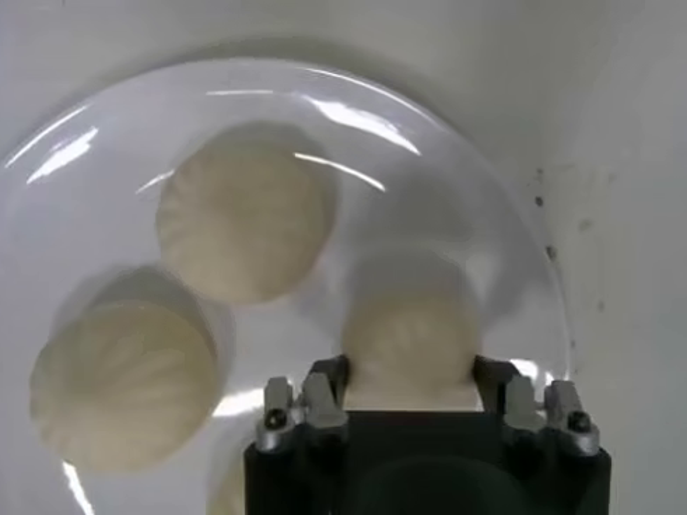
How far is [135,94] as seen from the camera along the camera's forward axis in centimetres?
22.4

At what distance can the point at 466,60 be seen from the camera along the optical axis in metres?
0.251

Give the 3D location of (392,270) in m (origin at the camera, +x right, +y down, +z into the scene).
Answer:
(0.026, 0.007, 0.242)

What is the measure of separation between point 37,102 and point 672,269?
0.361 meters

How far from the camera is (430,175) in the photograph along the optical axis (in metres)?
0.229

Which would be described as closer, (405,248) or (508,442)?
(508,442)

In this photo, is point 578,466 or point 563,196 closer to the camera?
point 578,466

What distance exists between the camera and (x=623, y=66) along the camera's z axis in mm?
251

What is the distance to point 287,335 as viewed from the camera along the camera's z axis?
0.245 metres

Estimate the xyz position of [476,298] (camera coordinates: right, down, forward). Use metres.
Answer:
(0.071, 0.022, 0.237)

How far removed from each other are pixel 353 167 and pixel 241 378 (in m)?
0.124

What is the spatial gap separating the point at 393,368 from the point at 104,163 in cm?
17.3

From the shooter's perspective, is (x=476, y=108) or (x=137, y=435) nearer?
(x=137, y=435)

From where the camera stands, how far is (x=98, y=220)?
0.239 meters

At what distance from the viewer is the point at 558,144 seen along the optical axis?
25.0 centimetres

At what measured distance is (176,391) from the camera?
226 mm

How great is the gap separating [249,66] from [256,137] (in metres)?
0.033
